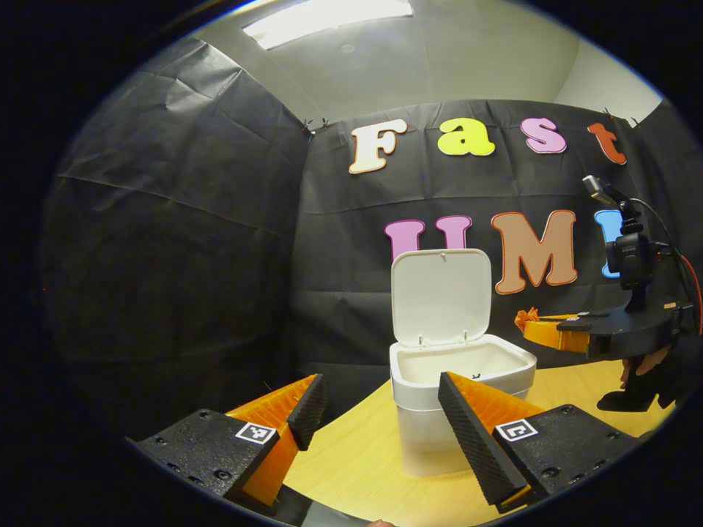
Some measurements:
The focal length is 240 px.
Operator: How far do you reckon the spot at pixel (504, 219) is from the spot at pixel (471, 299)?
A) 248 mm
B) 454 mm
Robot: B) 454 mm
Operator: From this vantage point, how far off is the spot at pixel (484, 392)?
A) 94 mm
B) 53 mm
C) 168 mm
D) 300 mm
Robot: A) 94 mm
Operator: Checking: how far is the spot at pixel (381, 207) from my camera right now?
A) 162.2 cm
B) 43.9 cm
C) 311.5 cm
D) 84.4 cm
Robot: D) 84.4 cm
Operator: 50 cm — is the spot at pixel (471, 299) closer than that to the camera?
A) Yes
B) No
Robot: A) Yes
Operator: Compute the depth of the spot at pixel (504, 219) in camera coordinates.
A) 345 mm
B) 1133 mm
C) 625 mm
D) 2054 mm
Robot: C) 625 mm
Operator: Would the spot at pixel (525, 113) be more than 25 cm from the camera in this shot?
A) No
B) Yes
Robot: B) Yes
